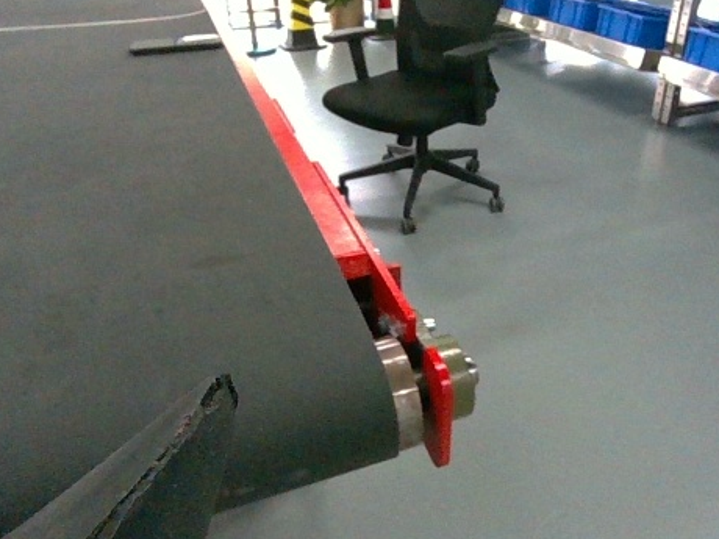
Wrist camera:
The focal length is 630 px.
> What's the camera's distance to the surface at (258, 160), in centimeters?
Depth: 76.5 cm.
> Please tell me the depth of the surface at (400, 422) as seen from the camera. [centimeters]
Looks like 43.1 cm.
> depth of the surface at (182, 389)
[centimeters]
42.5 cm or so.
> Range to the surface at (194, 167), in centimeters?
Looks like 74.9 cm.
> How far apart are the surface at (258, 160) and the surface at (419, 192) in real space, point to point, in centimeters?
The distance is about 172.3 cm.
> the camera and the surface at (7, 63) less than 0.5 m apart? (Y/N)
N
